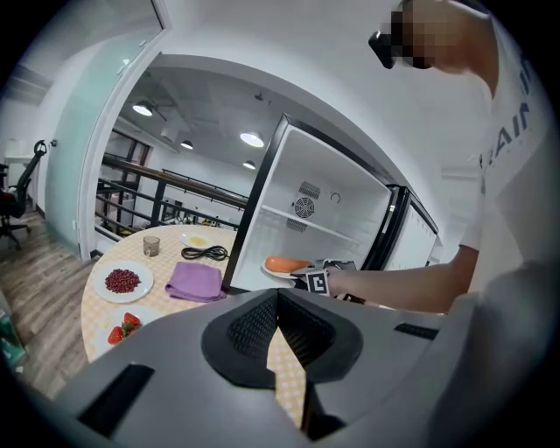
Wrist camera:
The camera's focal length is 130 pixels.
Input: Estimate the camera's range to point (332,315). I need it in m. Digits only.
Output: 0.062
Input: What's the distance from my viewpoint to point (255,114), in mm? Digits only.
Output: 2258
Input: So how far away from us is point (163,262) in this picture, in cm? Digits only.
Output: 30.3
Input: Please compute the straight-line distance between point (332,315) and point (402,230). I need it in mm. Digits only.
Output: 427
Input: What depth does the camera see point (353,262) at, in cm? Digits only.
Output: 32.4
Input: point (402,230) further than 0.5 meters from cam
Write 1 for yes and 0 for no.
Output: 0
